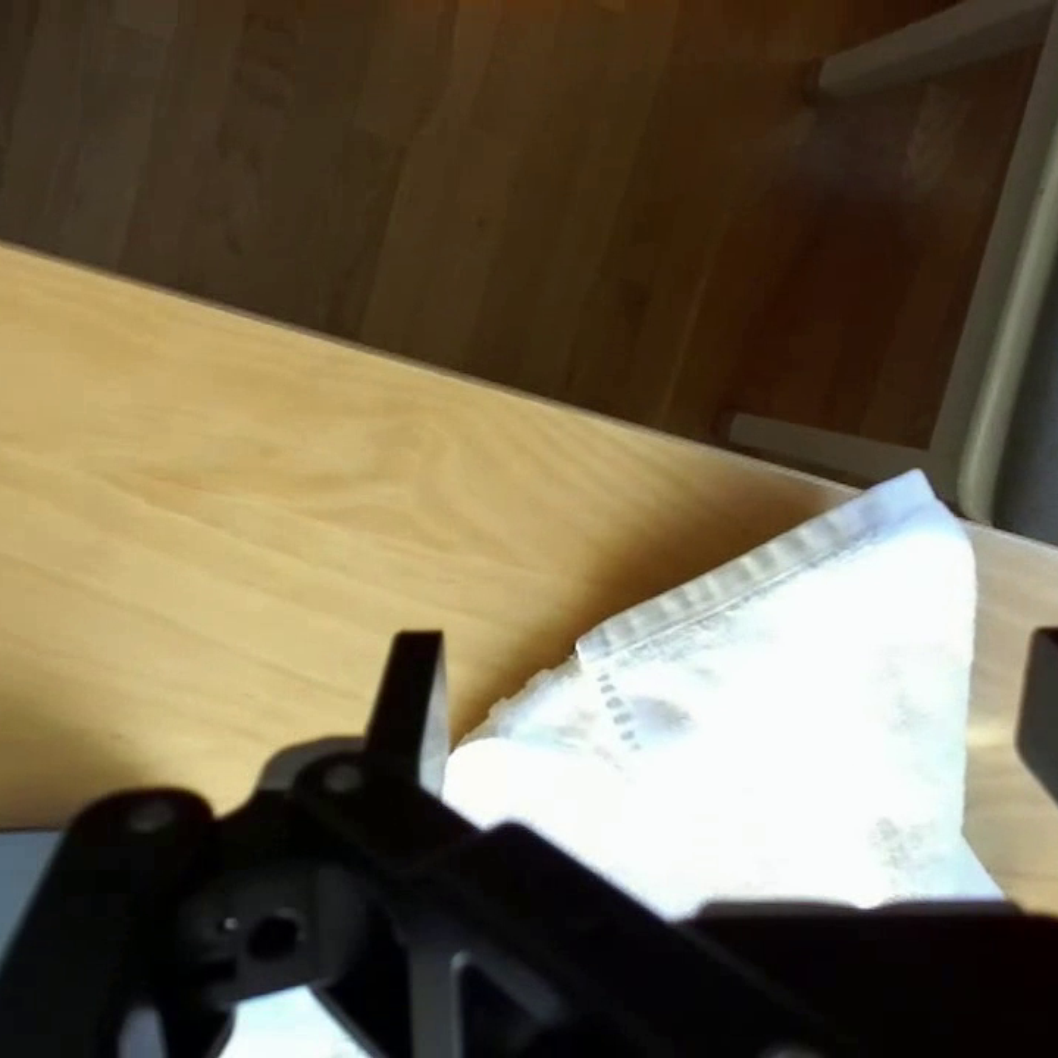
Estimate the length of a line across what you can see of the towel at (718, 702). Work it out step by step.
True span ≈ 17.4 cm
Edges: (485, 720), (969, 684)
Apparent span = √((969 − 485)² + (720 − 684)²) = 485 px
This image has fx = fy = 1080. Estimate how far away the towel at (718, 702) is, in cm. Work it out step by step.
Distance from the camera = focal length × true span / apparent span = 1080 × 17.4 / 485 = 38.7 cm
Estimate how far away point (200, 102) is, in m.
1.022
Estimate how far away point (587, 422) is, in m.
0.383
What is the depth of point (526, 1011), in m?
0.084
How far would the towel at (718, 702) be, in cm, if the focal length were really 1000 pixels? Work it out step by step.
Distance from the camera = focal length × true span / apparent span = 1000 × 17.4 / 485 = 35.9 cm
